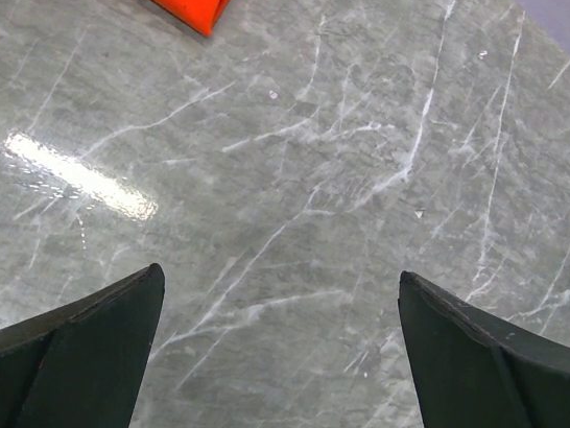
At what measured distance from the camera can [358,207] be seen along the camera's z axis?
36.7 centimetres

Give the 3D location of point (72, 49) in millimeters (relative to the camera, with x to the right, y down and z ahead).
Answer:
(-149, -115, 292)

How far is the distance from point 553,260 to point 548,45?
25.7 cm

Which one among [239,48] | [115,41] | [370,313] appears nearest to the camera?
[115,41]

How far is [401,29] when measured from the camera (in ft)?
1.319

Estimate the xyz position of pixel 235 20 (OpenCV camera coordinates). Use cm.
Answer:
(-4.0, -15.8, 33.9)

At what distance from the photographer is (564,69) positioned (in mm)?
491

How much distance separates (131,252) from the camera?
0.295m

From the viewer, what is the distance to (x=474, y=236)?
416 mm

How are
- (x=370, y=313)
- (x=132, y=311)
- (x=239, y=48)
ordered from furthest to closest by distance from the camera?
(x=370, y=313), (x=239, y=48), (x=132, y=311)

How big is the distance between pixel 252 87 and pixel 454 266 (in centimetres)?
26.0

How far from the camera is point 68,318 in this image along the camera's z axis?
3.77 inches

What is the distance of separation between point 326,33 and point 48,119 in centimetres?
23.7

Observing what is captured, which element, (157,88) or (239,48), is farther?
(239,48)

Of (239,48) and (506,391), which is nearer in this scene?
(506,391)

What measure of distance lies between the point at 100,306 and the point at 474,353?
0.295 feet

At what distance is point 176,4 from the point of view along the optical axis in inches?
11.80

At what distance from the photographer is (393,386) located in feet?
1.199

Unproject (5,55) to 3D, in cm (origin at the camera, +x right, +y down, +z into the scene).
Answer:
(-18.5, -10.5, 27.7)

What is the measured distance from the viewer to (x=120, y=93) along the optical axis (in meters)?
0.302

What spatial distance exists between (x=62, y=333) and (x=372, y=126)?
0.337m

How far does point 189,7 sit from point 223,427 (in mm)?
314

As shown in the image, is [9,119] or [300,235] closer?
[9,119]
